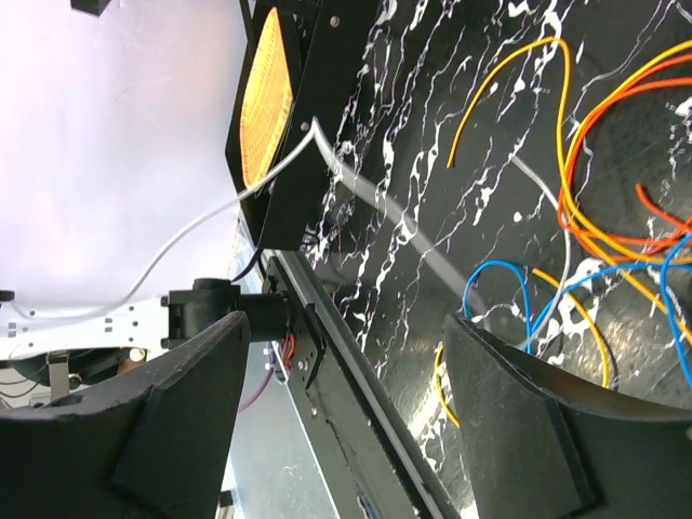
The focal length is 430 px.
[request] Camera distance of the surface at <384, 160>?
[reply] roughly 39.1 cm
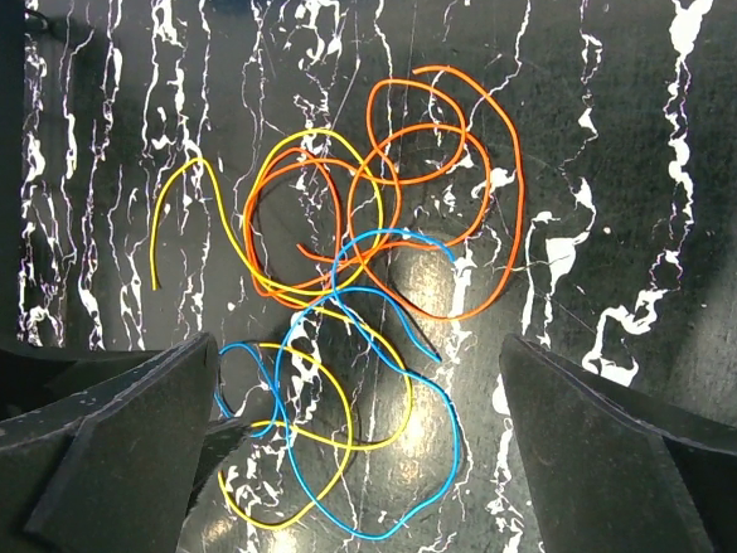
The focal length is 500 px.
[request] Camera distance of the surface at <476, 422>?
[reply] roughly 25.8 cm
